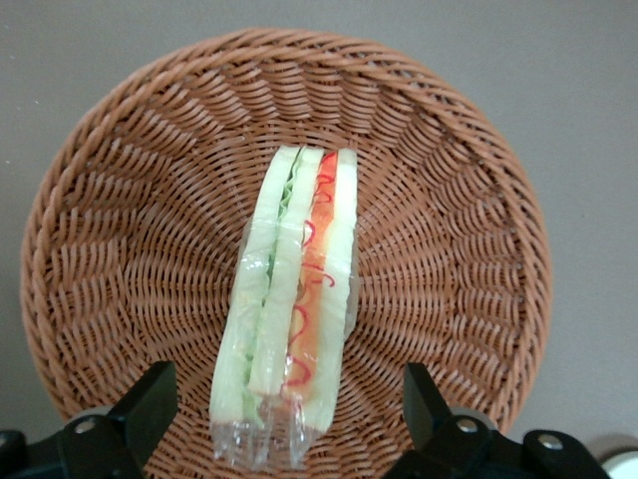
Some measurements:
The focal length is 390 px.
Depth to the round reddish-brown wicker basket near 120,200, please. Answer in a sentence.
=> I'd say 23.1 centimetres.
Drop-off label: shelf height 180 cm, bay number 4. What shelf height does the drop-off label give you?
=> The label gives a shelf height of 180 cm.
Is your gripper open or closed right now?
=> My gripper is open, with a wide gap between its two black fingers.
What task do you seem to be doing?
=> I seem to be picking up a wrapped sandwich from a wicker basket or placing it there.
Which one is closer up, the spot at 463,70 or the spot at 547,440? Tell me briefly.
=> Closer: the spot at 547,440
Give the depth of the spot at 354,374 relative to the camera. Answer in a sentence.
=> It's roughly 26.4 centimetres from the lens.
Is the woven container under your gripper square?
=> No, it's round.
